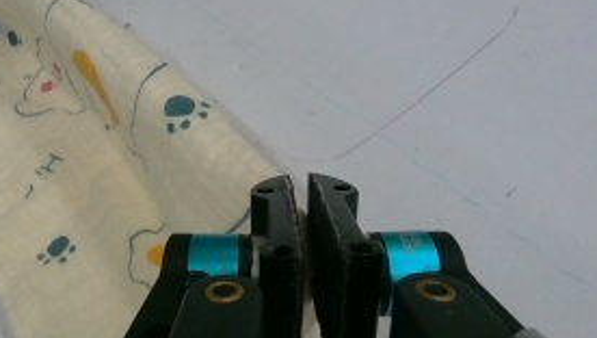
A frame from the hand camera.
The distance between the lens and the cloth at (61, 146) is twenty-three centimetres.
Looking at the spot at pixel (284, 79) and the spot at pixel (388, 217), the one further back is the spot at pixel (284, 79).
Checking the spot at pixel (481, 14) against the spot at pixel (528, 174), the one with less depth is the spot at pixel (528, 174).
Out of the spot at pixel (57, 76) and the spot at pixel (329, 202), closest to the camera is the spot at pixel (329, 202).
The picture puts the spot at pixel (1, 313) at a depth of eighteen centimetres.
